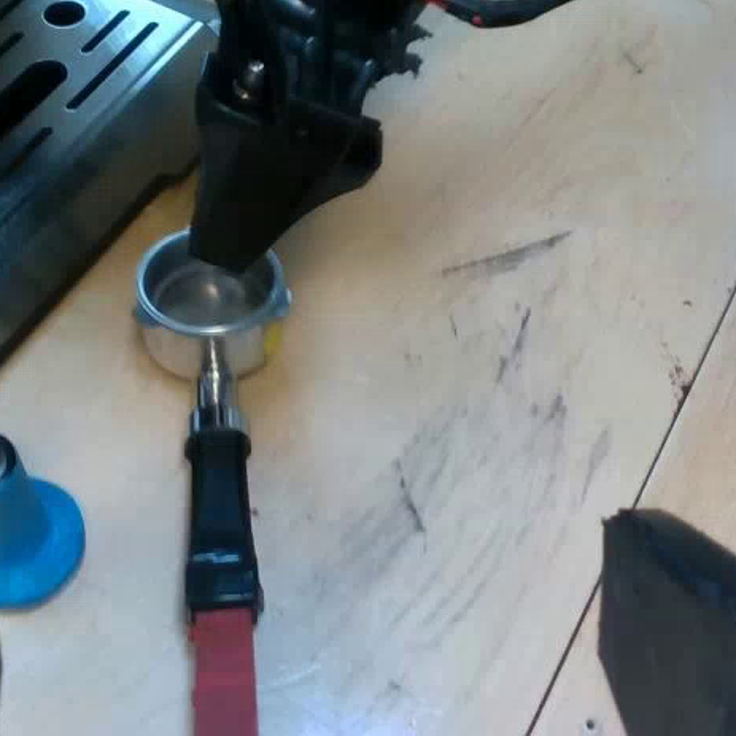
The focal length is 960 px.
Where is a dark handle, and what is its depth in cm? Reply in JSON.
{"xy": [223, 581], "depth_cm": 32.7}
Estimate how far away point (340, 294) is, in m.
0.43
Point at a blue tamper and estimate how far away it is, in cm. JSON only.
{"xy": [26, 522], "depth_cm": 32.6}
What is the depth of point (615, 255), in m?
0.45
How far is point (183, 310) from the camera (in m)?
0.40
